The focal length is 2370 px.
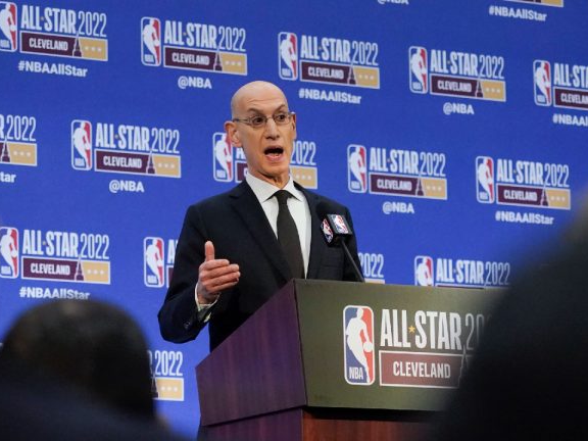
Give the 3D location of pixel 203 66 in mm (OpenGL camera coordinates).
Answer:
(-464, 789, -12160)

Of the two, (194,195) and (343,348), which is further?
(194,195)

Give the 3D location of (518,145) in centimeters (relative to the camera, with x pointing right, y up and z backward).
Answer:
(126, 42, -1337)

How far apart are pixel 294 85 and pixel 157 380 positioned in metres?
1.85

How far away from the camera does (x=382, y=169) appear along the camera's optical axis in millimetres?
12732

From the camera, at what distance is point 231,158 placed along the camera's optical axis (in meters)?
12.1

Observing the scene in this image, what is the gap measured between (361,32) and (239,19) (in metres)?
0.85

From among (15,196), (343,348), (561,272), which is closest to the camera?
(561,272)

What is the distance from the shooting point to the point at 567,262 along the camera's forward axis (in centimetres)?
104

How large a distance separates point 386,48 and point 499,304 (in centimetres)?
1199

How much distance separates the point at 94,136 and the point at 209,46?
902 mm

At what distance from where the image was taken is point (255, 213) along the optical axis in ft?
22.9

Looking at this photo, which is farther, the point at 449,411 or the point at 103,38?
the point at 103,38

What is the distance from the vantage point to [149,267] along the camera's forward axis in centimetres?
1167

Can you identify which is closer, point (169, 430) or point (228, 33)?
point (169, 430)

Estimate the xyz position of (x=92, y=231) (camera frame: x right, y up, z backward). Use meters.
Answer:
(-0.98, -0.05, -11.48)

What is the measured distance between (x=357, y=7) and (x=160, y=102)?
1.57 m

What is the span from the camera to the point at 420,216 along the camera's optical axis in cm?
1285

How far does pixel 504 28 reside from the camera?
13653 mm

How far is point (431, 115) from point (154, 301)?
7.39ft

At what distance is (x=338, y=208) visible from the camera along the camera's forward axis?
715 centimetres

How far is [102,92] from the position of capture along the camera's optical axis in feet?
38.7

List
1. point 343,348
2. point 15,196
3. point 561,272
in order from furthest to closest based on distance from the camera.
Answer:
point 15,196, point 343,348, point 561,272
